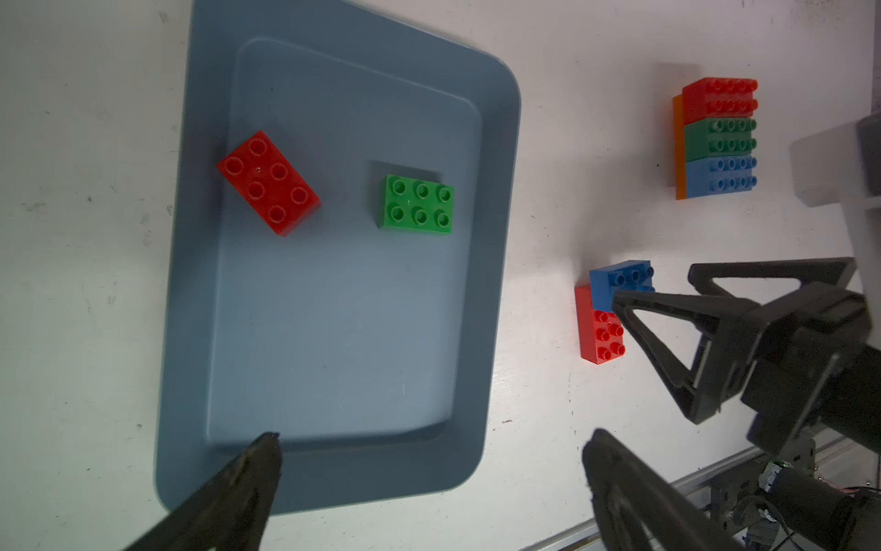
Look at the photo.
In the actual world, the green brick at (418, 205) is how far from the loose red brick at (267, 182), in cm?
The green brick at (418, 205) and the loose red brick at (267, 182) sit about 9.0 cm from each other.
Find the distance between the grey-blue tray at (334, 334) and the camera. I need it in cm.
From the lens, the grey-blue tray at (334, 334) is about 21.6 cm away.
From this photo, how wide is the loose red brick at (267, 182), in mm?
The loose red brick at (267, 182) is approximately 31 mm in width.
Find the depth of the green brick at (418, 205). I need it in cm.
The green brick at (418, 205) lies at roughly 20.8 cm from the camera.
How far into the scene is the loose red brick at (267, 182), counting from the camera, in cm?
In this image, the depth of the loose red brick at (267, 182) is roughly 17.9 cm.
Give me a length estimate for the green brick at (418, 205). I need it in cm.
The span of the green brick at (418, 205) along its longest direction is 5.0 cm.
